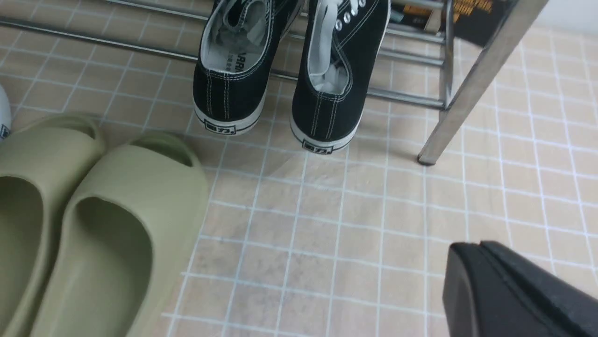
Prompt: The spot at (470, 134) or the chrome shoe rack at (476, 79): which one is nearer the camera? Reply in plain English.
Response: Should be the chrome shoe rack at (476, 79).

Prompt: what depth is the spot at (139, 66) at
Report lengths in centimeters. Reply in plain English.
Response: Looks like 55.0 centimetres.

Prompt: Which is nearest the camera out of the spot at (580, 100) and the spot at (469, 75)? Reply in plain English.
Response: I'd say the spot at (469, 75).

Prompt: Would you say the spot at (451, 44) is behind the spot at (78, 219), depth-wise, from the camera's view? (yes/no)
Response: yes

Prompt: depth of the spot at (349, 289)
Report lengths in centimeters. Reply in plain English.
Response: Somewhere near 42.9 centimetres.

